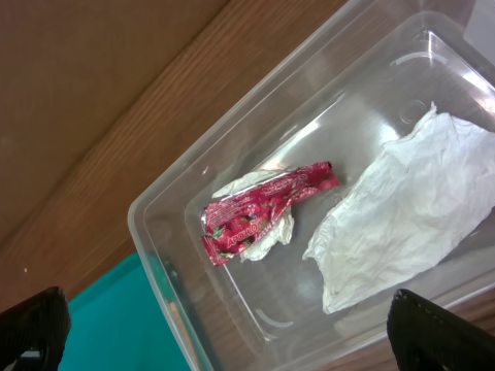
left or right: which way does the white napkin at column 439, row 176 go to reach the red wrapper?
Left

fingertips short of the white napkin at column 439, row 176 after moving the gripper 40 centimetres forward?
No

Is 47 centimetres forward too far, in the sense that the gripper's fingertips would go past the red wrapper?
Yes

